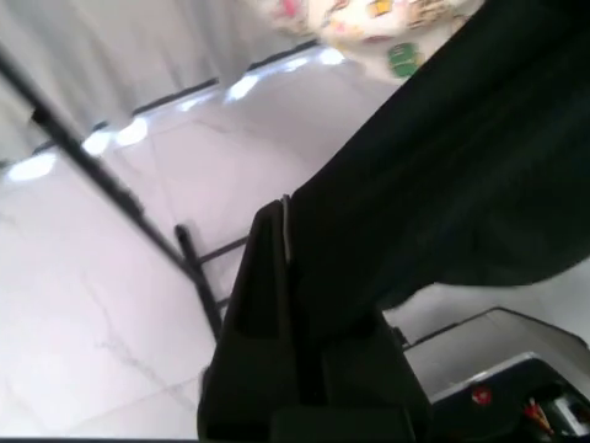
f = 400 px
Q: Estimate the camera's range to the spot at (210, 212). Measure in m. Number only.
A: 1.194
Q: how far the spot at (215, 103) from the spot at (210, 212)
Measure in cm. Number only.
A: 41.3
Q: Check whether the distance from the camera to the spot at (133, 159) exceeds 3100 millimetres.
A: no
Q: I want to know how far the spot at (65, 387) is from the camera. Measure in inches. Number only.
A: 39.0
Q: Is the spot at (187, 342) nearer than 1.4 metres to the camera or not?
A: yes
